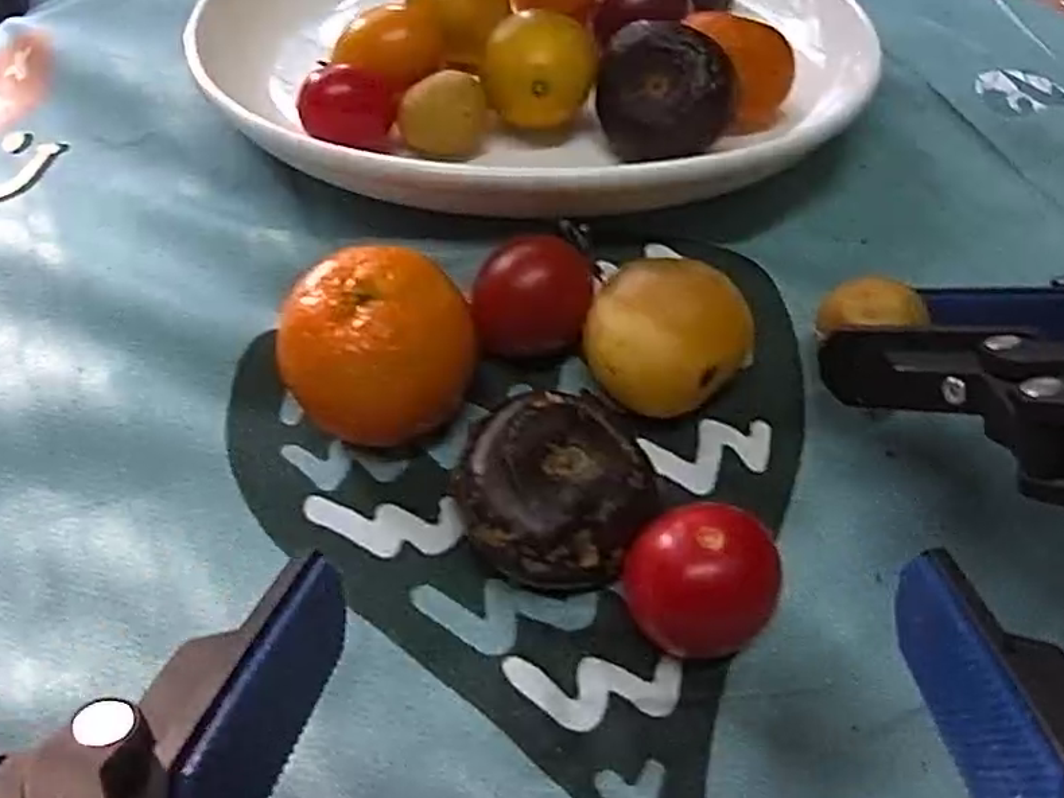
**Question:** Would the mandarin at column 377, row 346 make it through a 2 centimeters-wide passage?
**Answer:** No.

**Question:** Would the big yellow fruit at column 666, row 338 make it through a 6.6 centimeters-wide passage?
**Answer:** Yes.

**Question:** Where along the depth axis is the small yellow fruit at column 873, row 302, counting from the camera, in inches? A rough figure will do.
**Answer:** About 7 inches.

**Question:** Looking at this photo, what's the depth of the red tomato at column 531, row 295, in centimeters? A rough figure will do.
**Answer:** About 19 centimeters.

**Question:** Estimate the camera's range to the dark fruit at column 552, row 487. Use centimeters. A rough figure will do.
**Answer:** About 16 centimeters.

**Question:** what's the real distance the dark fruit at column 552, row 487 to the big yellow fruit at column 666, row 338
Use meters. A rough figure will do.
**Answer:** About 0.04 meters.

